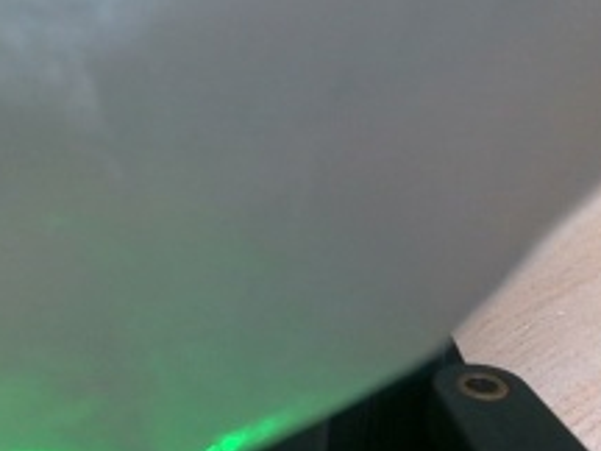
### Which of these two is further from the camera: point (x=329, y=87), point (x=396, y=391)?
Point (x=329, y=87)

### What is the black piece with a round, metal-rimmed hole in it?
It looks like part of the gripper or its mount, with a screw hole in it.

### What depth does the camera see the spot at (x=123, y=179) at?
12.6 centimeters

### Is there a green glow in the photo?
Yes, there is.

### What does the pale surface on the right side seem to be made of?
It seems to be made of light wood or a wood-look material.

